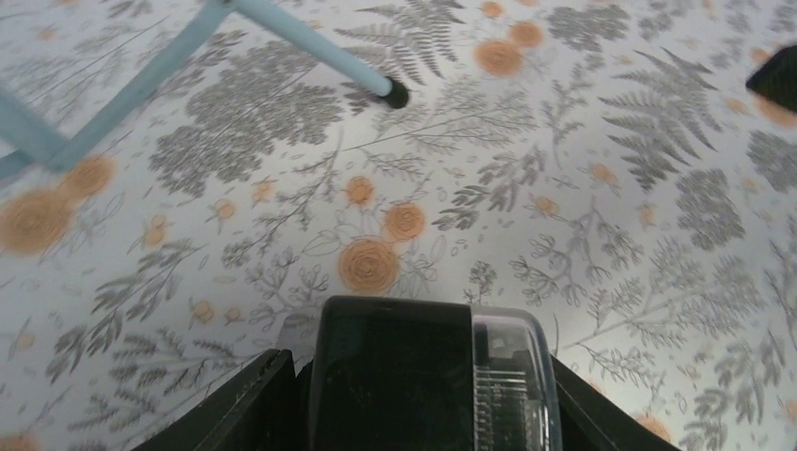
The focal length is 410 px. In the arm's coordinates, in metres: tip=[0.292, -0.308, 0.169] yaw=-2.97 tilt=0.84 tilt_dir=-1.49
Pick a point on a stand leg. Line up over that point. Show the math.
Stand leg: at (341, 58)
Where the gripper would land: (407, 371)
Gap right in the picture ≈ -0.031 m
Gap up in the picture ≈ 0.185 m
Picture right, in the arm's axes = (cos(yaw), sin(yaw)) = (cos(-2.97), sin(-2.97)) = (-0.985, -0.171)
Picture up, in the arm's axes = (-sin(yaw), cos(yaw)) = (0.171, -0.985)
Move = gap right × picture right + gap up × picture up = -0.031 × (-0.985, -0.171) + 0.185 × (0.171, -0.985) = (0.062, -0.177) m
Target = tip + move = (0.292, -0.308) + (0.062, -0.177) = (0.354, -0.485) m
Length of the move = √(0.062² + (-0.177)²) = 0.188 m
Already lined up (within 0.02 m)? 0.188 ≥ 0.02, so no
